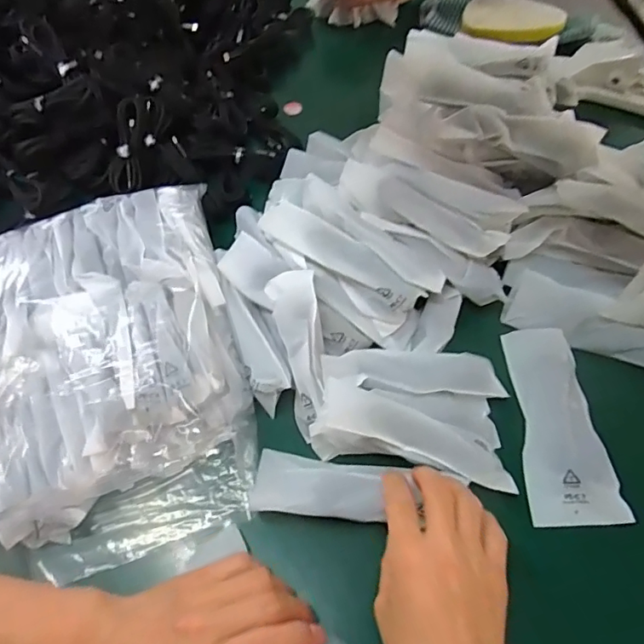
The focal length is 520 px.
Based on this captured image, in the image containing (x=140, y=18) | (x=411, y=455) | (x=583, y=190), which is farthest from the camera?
(x=140, y=18)

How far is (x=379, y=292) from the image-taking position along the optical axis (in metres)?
0.444

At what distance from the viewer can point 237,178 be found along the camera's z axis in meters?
0.585

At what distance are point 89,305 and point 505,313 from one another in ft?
1.207

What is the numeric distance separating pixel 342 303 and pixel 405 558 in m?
0.220

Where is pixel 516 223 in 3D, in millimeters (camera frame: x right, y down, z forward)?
(183, -93, 487)

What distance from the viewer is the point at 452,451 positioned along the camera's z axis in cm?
39.2

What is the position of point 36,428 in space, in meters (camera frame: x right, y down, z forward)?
(-0.229, 0.086, 0.408)

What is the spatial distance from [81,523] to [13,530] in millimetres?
47

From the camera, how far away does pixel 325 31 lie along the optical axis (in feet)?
2.626

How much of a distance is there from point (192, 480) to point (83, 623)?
0.123m

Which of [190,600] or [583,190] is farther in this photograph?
[583,190]

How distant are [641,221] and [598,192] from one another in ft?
0.150

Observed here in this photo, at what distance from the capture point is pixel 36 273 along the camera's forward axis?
443mm

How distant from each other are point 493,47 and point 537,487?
45.4cm

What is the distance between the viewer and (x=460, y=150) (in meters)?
0.482

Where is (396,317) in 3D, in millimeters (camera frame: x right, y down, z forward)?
(66, -4, 456)

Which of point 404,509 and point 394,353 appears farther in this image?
point 394,353

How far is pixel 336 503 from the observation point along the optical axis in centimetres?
37.1

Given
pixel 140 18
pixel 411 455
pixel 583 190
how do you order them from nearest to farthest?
pixel 411 455
pixel 583 190
pixel 140 18

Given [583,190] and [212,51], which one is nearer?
[583,190]

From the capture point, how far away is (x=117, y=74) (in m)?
0.584

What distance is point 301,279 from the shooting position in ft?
1.442
